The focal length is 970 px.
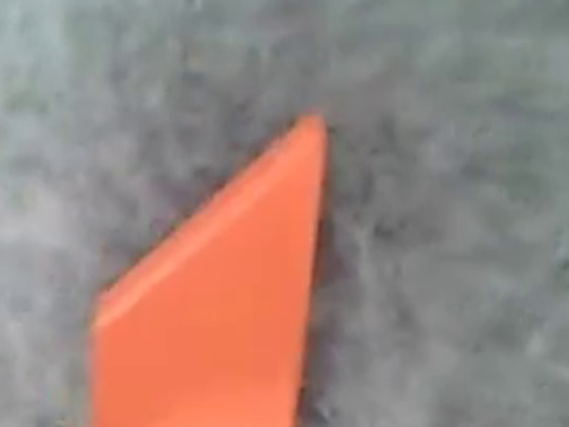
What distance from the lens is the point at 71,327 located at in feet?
0.41

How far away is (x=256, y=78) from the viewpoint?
117 mm

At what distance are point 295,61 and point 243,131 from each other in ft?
0.03

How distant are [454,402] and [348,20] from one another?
5.3cm

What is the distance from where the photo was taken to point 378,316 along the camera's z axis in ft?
0.42

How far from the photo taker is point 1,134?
11.6 cm

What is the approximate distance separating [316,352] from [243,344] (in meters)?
0.02

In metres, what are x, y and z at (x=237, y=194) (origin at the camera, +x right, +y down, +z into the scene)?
(-0.005, -0.002, 0.113)

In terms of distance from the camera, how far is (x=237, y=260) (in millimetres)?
114

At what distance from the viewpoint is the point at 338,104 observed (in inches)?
4.69

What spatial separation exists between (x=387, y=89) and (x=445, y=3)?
0.01m

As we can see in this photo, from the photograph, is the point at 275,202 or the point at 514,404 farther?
the point at 514,404

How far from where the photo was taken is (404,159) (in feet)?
0.40

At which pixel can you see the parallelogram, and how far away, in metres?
(209, 383), 0.119 metres

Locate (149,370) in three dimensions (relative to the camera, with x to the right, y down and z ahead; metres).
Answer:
(-0.016, 0.019, 0.117)

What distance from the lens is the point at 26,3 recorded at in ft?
0.36
